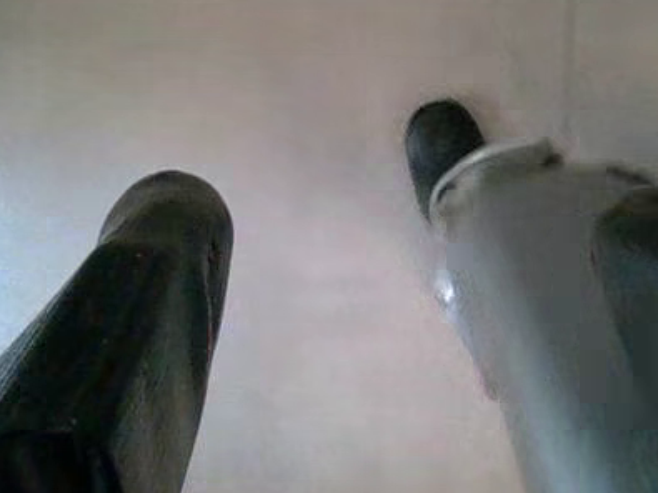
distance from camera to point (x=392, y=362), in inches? 24 in
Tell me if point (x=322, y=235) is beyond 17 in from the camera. yes
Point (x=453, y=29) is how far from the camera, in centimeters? 56 cm
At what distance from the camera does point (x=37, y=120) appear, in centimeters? 61 cm
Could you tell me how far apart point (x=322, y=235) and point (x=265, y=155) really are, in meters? 0.09 m
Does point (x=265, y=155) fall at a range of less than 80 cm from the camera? yes
